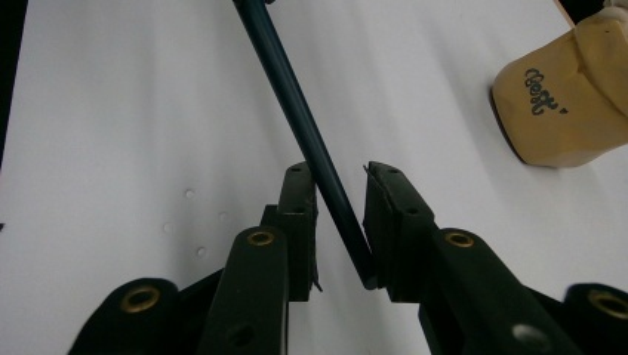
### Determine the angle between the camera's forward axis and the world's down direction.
35 deg

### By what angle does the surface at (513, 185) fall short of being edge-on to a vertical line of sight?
90 deg

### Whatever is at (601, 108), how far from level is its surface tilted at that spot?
88 deg

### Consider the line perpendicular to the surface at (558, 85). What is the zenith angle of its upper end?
88 deg

